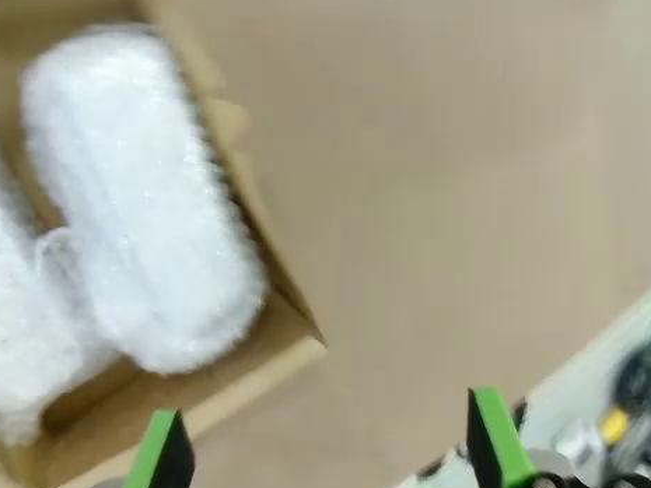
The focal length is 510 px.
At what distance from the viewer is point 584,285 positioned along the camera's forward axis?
44.2 centimetres

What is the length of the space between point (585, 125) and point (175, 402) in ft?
1.222

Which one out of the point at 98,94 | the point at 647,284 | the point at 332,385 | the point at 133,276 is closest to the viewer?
the point at 98,94

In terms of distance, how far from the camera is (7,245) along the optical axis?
0.204 m

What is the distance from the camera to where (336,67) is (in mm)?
293

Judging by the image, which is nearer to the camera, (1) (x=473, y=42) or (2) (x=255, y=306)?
(2) (x=255, y=306)

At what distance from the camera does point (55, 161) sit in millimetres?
186

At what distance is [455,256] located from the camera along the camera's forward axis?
37.0 cm

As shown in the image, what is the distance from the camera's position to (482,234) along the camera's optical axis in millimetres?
372

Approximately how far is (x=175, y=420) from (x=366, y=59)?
0.799 ft

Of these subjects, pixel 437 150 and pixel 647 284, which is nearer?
pixel 437 150

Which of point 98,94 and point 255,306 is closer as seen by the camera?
point 98,94

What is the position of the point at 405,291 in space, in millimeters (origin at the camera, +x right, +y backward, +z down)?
(58, -362, 34)

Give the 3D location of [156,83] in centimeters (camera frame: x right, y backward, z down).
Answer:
(-6.6, -18.7, -6.4)

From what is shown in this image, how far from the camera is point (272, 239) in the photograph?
0.232 m

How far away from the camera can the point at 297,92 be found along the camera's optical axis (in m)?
0.290

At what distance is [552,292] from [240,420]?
29.0 cm

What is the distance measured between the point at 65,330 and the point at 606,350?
77.6cm

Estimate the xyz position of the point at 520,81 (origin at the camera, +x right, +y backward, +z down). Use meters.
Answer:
(0.143, -0.344, -0.121)

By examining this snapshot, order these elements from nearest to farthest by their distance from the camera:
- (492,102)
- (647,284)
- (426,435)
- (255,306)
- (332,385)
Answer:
(255,306)
(492,102)
(332,385)
(426,435)
(647,284)

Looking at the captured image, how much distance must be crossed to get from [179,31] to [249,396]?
0.168m

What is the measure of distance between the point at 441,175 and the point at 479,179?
3.4cm

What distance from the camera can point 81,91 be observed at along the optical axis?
0.172 metres
